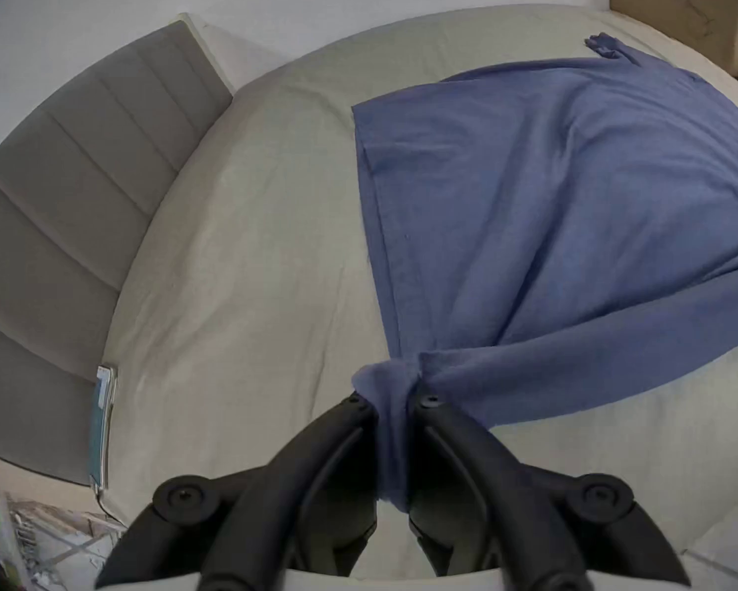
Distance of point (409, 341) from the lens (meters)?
0.166

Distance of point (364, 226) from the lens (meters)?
0.218

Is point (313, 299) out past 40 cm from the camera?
No.

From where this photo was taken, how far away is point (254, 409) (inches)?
7.3

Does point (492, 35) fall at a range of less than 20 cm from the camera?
No.

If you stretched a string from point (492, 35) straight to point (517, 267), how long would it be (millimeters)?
552

